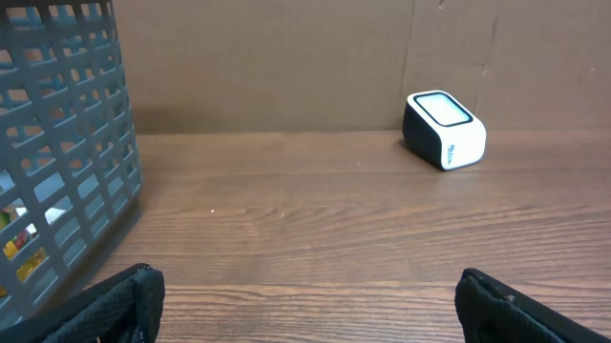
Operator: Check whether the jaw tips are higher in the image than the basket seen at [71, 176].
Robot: no
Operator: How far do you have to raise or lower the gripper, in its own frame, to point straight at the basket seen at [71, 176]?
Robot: 4.3 cm down
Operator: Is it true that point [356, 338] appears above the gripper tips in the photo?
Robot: no
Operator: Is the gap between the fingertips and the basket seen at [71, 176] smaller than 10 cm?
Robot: no
